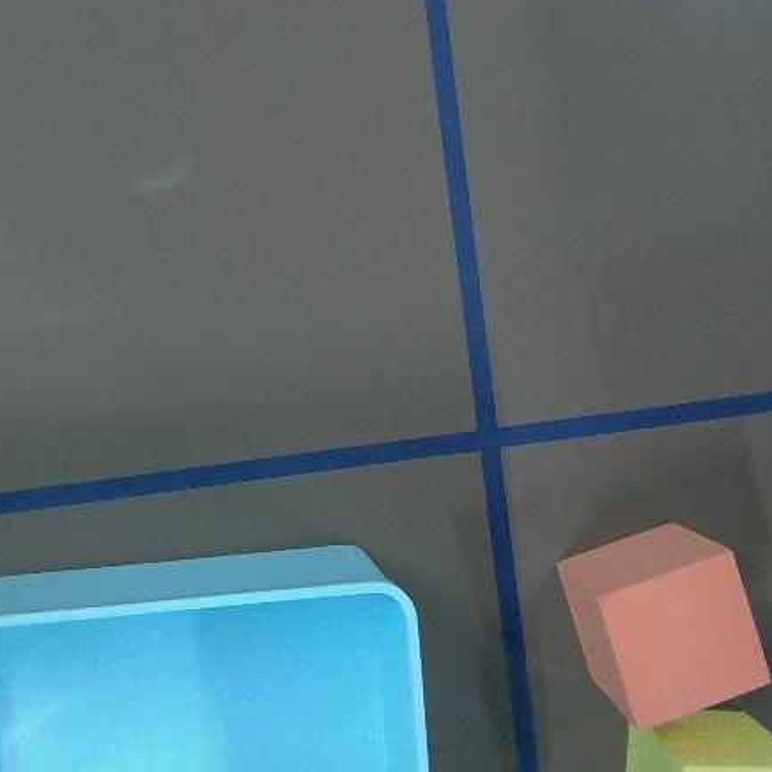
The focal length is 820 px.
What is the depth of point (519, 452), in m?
0.408
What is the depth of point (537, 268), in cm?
40.9
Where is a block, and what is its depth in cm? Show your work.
Location: (657, 599)
Edges: (635, 534), (694, 711)
Size in the image = √((694 − 635)² + (711 − 534)²) = 187 px
True size ≈ 8.2 cm
Distance from the camera = focal length × true size ÷ size in the image = 820 × 8.2 ÷ 187 = 36.0 cm
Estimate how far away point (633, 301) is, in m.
0.412
